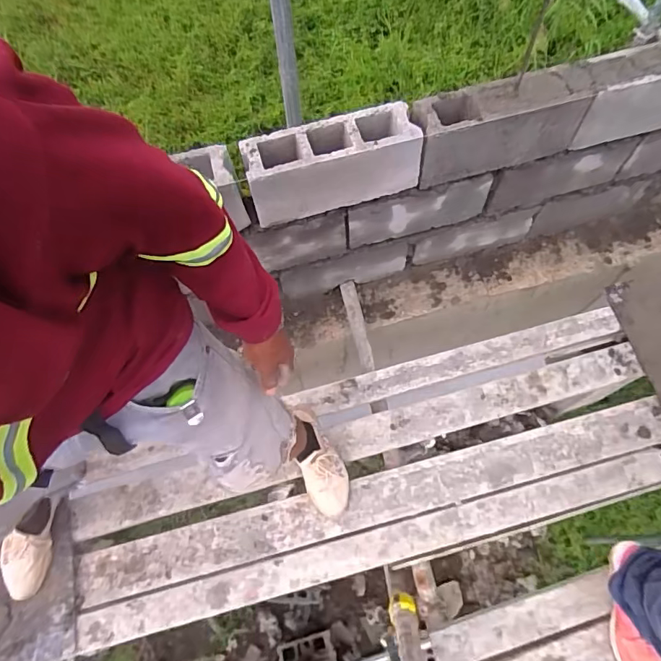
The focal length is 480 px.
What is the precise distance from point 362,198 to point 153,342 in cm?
82.9

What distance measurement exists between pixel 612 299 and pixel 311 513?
1.15m

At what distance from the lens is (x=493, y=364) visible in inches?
58.70

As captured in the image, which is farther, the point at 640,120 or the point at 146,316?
the point at 640,120

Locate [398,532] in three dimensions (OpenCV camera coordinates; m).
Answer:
(0.173, 0.516, 1.344)

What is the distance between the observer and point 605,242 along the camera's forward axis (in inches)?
72.60

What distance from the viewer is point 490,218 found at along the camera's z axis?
1.55 m

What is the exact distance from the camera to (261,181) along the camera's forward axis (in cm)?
104.7

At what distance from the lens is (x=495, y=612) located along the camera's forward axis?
1302mm

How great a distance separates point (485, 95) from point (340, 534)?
1185 mm

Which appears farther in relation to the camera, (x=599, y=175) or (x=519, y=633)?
(x=599, y=175)

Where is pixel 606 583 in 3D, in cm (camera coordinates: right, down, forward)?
(67.7, 61.0, 129.4)

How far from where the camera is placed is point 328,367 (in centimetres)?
187.0

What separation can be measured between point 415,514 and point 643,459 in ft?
2.18

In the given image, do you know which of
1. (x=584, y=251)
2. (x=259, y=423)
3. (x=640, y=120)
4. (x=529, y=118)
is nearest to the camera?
(x=259, y=423)

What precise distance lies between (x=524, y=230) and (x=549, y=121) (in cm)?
57.9

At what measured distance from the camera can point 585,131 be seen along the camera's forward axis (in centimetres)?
122.7

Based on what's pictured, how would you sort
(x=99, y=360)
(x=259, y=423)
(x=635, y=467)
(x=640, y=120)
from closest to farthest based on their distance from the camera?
1. (x=99, y=360)
2. (x=259, y=423)
3. (x=640, y=120)
4. (x=635, y=467)

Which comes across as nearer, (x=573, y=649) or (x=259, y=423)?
(x=259, y=423)

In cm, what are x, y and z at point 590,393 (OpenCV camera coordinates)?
(76.8, 17.5, 147.7)

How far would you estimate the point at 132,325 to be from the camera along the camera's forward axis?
498mm

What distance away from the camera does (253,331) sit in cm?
62.4

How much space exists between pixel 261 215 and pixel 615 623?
127.9cm
